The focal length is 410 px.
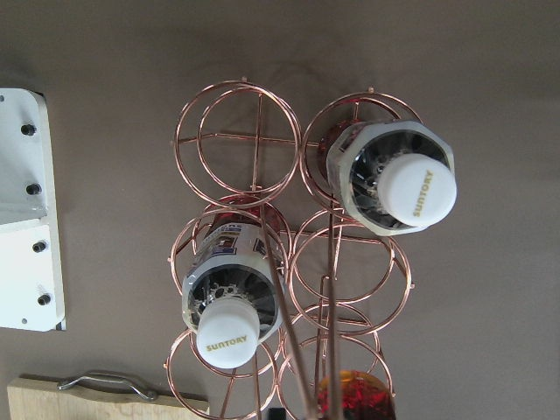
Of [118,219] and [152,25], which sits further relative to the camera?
[118,219]

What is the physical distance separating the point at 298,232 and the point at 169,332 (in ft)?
0.59

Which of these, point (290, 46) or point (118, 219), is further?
point (118, 219)

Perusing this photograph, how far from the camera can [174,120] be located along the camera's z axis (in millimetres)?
393

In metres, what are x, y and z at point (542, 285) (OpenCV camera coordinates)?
(0.250, 0.070, 0.387)

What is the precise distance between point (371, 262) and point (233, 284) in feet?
0.70

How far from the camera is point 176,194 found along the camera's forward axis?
0.41 meters

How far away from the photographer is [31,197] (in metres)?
0.41

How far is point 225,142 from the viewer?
39.2cm

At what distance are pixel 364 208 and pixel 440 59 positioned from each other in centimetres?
21.9

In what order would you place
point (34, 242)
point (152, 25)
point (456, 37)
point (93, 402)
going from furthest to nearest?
1. point (93, 402)
2. point (34, 242)
3. point (152, 25)
4. point (456, 37)

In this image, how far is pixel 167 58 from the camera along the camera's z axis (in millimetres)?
382

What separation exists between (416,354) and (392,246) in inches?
4.67

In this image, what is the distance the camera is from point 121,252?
0.43 metres

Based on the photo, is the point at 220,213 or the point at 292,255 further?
the point at 292,255

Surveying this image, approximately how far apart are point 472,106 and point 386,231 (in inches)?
8.39

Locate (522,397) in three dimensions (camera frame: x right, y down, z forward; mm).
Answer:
(247, 189, 412)

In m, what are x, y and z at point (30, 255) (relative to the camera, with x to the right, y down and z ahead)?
(-0.258, 0.045, 0.419)

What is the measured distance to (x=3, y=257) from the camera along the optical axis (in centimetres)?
42.1

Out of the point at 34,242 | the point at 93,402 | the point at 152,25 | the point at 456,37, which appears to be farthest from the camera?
the point at 93,402

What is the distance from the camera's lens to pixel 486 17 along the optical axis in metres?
0.35

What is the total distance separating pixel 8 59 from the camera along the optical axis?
0.40 meters

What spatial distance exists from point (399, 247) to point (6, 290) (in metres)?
0.41
